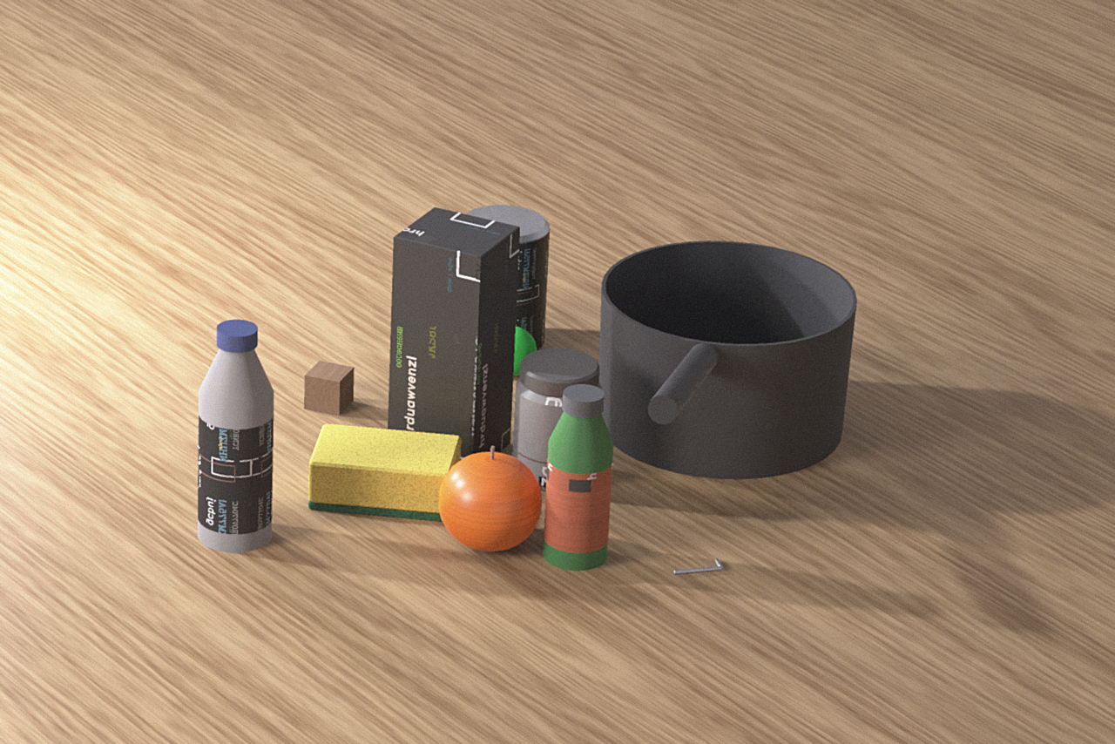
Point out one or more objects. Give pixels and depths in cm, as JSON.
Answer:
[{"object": "box", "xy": [454, 328], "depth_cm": 304.2}, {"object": "hex key", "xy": [701, 570], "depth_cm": 296.2}]

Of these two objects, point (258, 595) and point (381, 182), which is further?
point (381, 182)

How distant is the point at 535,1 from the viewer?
159.56 inches

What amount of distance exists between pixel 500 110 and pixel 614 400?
70.9 cm

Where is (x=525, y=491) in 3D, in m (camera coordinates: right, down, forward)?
(-0.023, 0.088, 2.948)

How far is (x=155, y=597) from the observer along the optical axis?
9.486 feet

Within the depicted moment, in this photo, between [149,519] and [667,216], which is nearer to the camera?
[149,519]

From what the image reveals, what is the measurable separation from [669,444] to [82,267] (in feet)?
1.952

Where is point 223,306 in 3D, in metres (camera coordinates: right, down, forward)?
(-0.278, -0.055, 3.351)

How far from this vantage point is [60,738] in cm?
270.7

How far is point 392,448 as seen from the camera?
303.6 cm

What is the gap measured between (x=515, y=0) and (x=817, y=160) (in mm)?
485

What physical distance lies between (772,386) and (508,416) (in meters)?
0.210

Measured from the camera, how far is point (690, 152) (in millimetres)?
3707

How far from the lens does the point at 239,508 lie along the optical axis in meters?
2.943

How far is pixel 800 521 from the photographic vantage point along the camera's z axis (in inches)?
119.88

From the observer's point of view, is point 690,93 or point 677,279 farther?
point 690,93

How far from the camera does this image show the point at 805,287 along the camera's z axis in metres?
3.218
